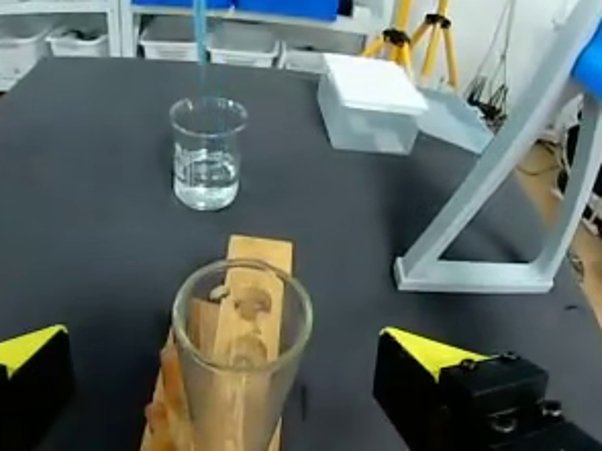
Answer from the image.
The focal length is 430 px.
How far is it from the surface at (86, 135) over to the surface at (301, 111) in centimetres?
26.4
Could you estimate how far the surface at (139, 305) is from the camera in centimetres?
29.2
From this vantage point, how far off is the surface at (280, 152) in centimetres?
46.2
ok so the surface at (192, 141) and the surface at (301, 111), which one is further away from the camera in this shot
surface at (301, 111)
How far is the surface at (86, 135) from where the picture was taken in centimetres?
42.6
What depth does the camera see the surface at (521, 72) at in centimetres?
236.3
